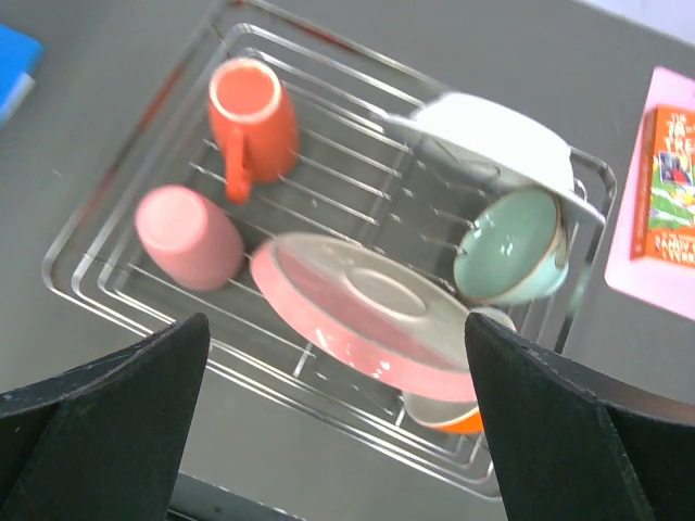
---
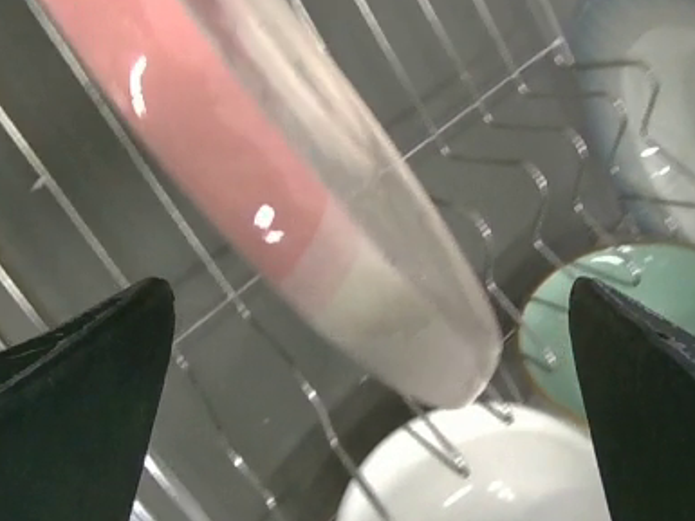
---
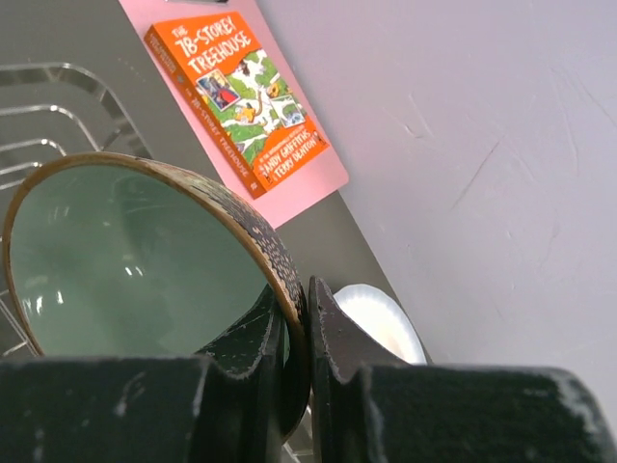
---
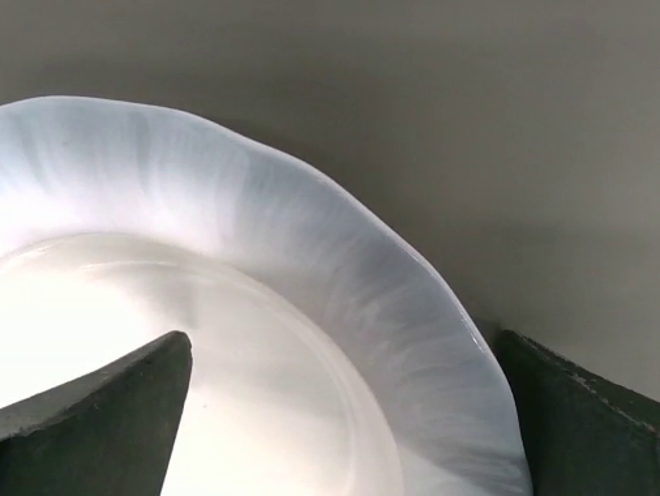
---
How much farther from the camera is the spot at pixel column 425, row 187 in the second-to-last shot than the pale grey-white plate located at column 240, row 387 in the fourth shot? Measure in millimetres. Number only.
361

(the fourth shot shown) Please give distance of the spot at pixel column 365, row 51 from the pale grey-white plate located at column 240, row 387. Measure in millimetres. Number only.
102

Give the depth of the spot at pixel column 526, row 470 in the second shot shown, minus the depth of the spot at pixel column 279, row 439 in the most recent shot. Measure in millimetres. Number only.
150

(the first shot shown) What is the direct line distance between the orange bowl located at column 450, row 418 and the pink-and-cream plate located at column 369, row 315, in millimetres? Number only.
113

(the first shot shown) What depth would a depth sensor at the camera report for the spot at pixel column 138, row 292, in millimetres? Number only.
432

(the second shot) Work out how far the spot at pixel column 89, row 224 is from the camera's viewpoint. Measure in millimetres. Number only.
278

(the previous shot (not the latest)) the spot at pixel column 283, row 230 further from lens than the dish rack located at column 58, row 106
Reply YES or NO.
YES

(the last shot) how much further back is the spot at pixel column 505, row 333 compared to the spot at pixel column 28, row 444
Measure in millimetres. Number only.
67

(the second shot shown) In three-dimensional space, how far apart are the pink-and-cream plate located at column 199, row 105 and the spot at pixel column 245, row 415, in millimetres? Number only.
230

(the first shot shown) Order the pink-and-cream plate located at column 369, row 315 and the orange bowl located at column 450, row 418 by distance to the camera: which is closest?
pink-and-cream plate

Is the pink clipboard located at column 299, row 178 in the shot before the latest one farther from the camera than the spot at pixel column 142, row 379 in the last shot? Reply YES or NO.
YES

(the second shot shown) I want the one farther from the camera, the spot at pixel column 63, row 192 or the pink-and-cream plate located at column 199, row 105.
spot at pixel column 63, row 192

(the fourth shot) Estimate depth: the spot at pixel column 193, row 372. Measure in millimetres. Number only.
155

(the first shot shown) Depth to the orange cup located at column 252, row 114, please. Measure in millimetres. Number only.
344

